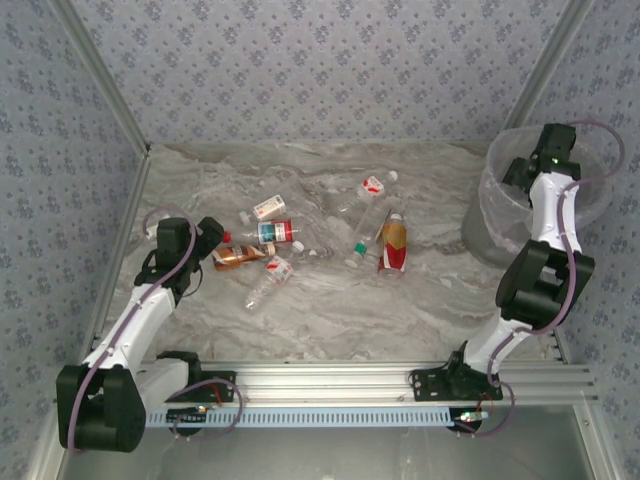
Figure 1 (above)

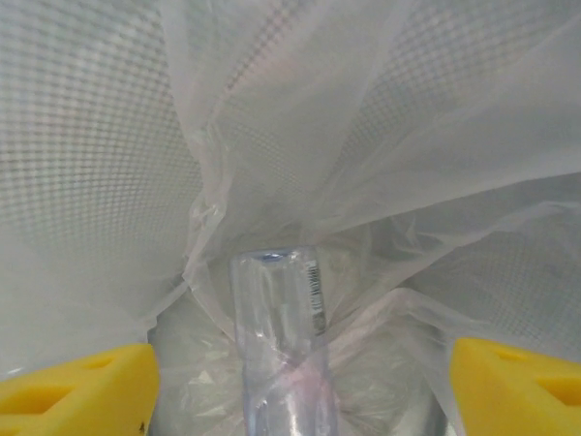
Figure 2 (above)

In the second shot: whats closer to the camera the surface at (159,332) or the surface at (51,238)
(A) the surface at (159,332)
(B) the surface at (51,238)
B
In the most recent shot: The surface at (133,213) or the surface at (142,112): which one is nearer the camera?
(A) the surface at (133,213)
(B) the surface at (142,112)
B
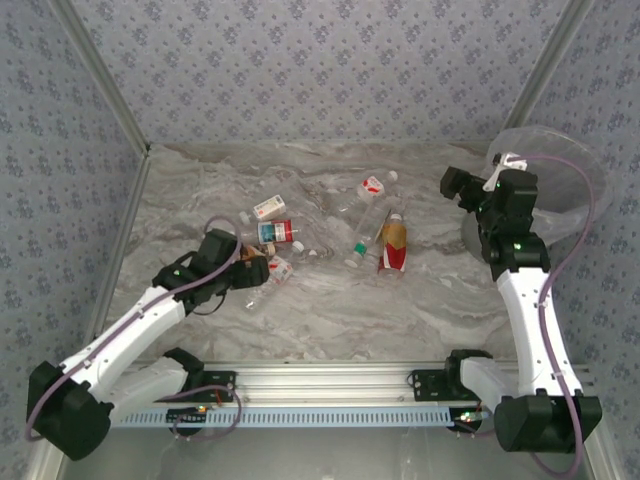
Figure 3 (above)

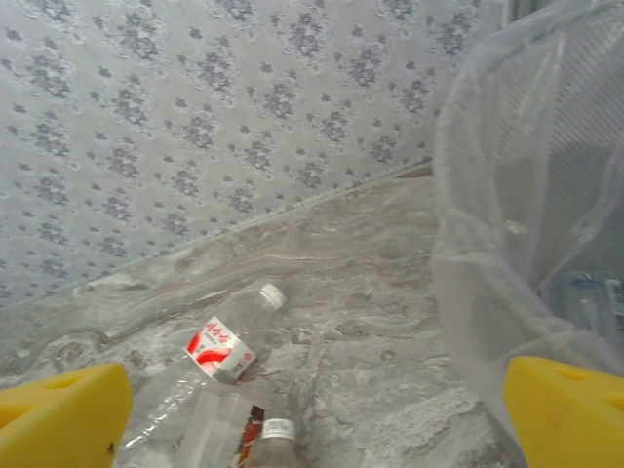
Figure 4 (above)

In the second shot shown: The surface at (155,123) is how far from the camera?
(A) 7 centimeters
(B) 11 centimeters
B
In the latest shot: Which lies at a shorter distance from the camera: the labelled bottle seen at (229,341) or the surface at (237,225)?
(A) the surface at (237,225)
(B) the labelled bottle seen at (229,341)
B
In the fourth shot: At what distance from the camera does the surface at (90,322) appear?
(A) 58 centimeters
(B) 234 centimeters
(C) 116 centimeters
A
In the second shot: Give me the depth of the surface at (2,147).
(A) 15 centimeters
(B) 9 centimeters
B
